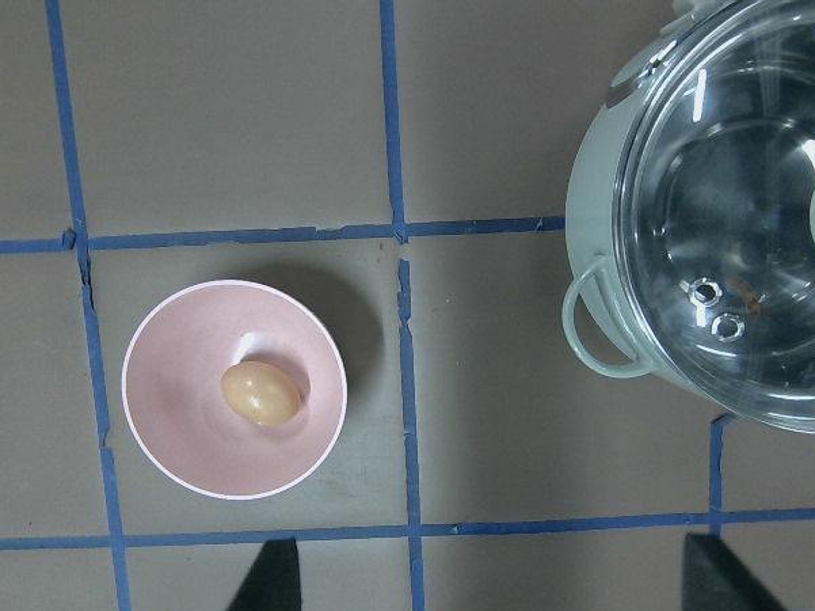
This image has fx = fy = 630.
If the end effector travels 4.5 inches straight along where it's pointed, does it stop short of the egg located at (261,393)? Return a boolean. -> True
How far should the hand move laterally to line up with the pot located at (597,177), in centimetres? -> Just about 8.1 centimetres to the right.
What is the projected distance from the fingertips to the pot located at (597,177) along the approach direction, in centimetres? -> Approximately 23.2 centimetres.
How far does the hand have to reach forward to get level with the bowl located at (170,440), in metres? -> Still 0.276 metres.
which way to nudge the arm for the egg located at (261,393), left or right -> It's left for the egg located at (261,393).
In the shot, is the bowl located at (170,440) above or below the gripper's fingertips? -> In the shot, the bowl located at (170,440) is above the gripper's fingertips.
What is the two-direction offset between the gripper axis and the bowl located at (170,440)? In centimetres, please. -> Shift 20.3 centimetres to the left and 5.3 centimetres down.
